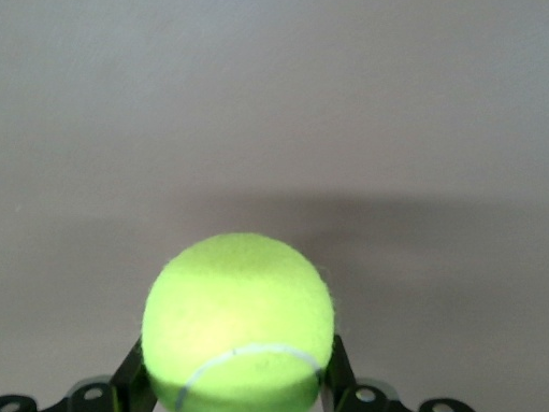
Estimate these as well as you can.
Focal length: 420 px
Which is the far one, the ball at x=237, y=337 or the spot at x=509, y=246? Tell me briefly. Answer: It's the spot at x=509, y=246.
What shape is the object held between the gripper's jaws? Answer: Round, like a sphere
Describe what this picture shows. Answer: A bright yellow-green tennis ball is held between two black gripper fingers in front of a plain grey surface with a soft shadow on it.
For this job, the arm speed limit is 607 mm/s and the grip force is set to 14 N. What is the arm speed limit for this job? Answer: The arm speed limit is 607 mm/s.
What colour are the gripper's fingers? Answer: The gripper's fingers are black.
How far would I have to move to get from the spot at x=352, y=384 to the ball at x=237, y=337 in a straight line? (in inches) Tell me briefly. Answer: Roughly 1.5 in in a straight line.
